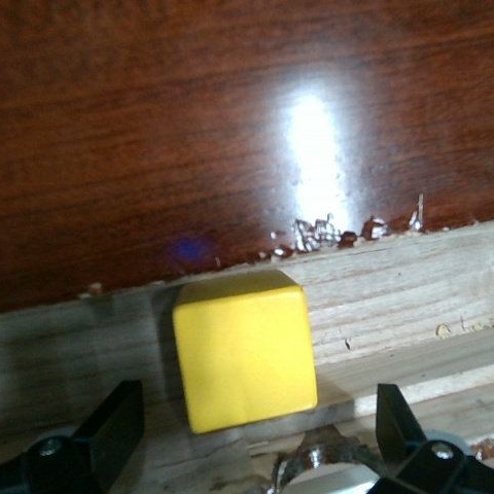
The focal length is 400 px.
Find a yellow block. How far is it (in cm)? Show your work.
Position in the image: (242, 326)
Edge pixels: (180, 360), (310, 338)
Span in the image = sqrt((310 - 180)^2 + (360 - 338)^2) = 132 px
Physical span: about 4.8 cm
Distance = focal length * physical span / span in the image = 400 * 4.8 / 132 = 14.5 cm
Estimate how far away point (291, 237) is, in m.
0.108
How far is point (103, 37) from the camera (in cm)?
9.5
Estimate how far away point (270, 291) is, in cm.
14.7
